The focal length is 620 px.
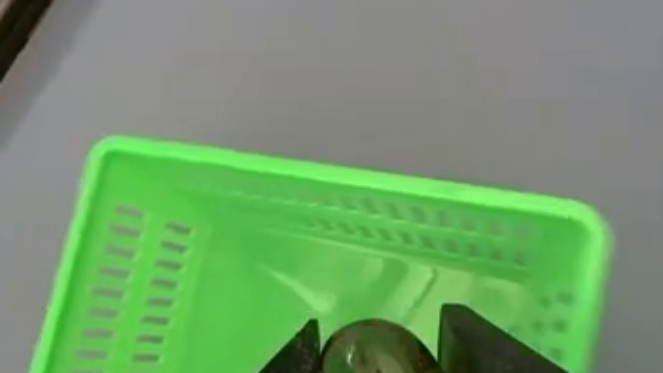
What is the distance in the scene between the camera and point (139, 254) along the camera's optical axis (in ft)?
0.69

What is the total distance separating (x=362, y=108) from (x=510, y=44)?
56 mm

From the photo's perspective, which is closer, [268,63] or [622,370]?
[622,370]

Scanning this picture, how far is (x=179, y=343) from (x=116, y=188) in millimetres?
67

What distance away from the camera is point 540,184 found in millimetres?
206

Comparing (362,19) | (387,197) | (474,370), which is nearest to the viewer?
(474,370)

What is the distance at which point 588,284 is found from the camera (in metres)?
0.14

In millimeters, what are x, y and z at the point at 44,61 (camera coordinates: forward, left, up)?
(291, 137, 59)

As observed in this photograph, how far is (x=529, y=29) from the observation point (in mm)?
222

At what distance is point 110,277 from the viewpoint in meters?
0.20

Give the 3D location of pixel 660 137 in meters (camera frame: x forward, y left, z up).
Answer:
(0.199, -0.103, 0.015)

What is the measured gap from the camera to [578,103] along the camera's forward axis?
0.689 ft

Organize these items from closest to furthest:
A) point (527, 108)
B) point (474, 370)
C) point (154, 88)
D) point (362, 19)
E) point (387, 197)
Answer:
point (474, 370)
point (387, 197)
point (527, 108)
point (362, 19)
point (154, 88)

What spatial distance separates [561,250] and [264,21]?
15.6 cm

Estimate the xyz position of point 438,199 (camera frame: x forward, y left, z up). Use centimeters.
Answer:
(15.7, -2.7, -0.4)

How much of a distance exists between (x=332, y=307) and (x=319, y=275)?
0.041ft

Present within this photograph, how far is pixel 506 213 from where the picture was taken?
152 millimetres

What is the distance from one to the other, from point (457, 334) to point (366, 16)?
0.18m

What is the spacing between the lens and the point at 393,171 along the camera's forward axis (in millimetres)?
224

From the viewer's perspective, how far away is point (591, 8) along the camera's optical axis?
0.22 metres

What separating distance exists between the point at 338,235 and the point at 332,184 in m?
0.05

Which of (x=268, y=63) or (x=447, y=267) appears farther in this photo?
(x=268, y=63)
